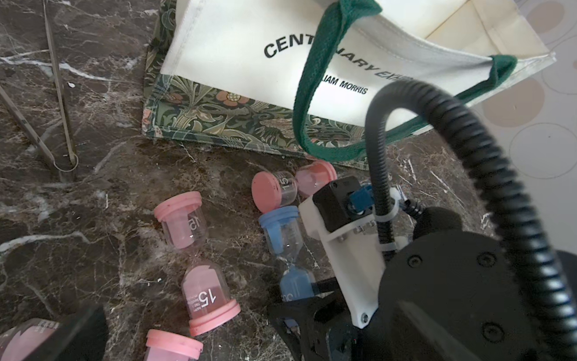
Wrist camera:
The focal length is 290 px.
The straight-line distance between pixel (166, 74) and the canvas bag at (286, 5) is 10.7 cm.
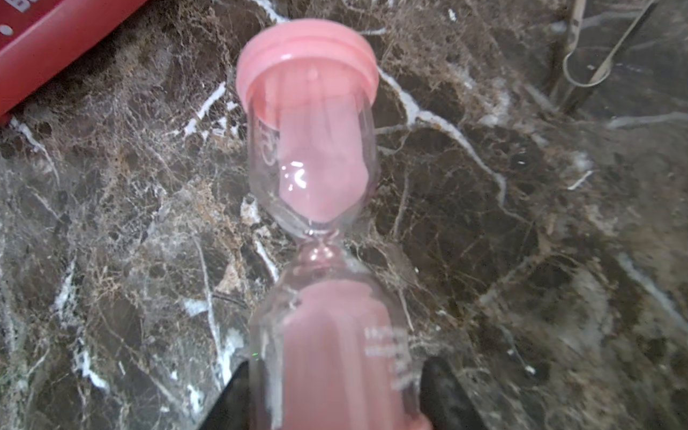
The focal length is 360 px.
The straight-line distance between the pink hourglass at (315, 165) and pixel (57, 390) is 22.1 cm.
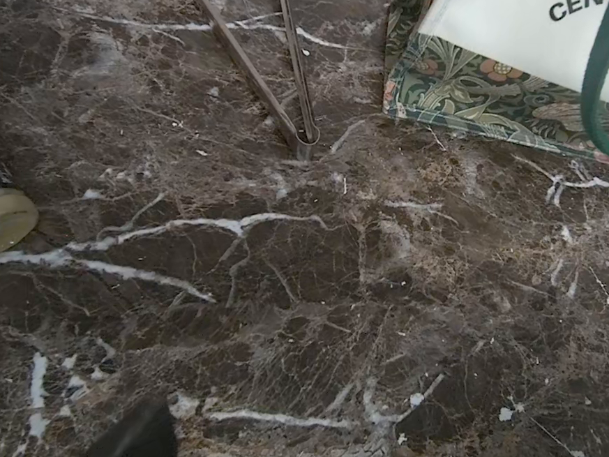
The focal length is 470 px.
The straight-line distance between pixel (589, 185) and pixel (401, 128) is 18.2 cm.
